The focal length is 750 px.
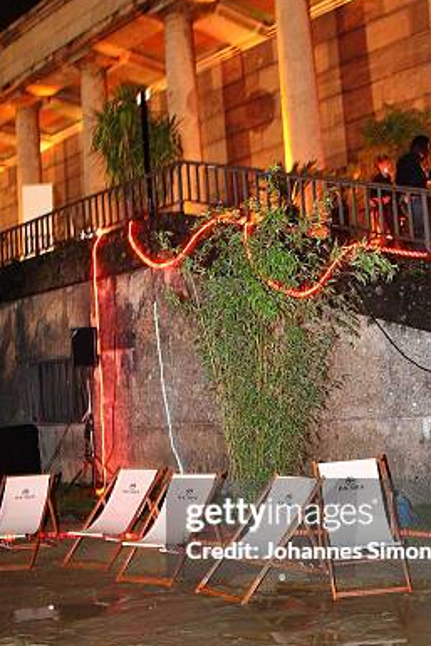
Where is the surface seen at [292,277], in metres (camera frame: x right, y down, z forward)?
(0.70, -0.41, 6.77)

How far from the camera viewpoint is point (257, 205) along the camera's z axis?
7202mm

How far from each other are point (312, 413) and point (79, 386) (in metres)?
4.49

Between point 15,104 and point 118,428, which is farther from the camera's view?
point 15,104

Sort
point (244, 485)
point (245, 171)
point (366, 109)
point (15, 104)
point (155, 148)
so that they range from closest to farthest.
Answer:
point (244, 485) → point (245, 171) → point (155, 148) → point (366, 109) → point (15, 104)

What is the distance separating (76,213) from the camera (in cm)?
1219

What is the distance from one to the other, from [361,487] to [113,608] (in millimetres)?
2213

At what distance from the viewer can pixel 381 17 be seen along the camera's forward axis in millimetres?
19069

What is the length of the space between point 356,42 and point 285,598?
56.1ft

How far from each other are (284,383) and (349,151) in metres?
14.0

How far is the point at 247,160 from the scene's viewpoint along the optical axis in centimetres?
2219

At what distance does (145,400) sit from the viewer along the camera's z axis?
950 cm

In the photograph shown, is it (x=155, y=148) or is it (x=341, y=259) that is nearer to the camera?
(x=341, y=259)

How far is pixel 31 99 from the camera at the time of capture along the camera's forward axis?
24.1m

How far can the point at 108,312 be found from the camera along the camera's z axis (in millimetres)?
10105

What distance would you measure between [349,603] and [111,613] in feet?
5.85

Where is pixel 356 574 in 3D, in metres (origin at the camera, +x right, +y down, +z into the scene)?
(1.17, 2.10, 6.10)

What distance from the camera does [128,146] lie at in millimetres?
13607

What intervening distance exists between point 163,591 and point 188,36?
51.3 ft

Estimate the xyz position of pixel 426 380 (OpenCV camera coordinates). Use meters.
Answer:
(1.95, 0.53, 6.81)

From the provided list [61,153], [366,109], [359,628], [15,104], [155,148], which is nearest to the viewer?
[359,628]

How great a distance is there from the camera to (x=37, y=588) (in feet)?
21.5

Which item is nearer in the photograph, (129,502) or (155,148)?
(129,502)
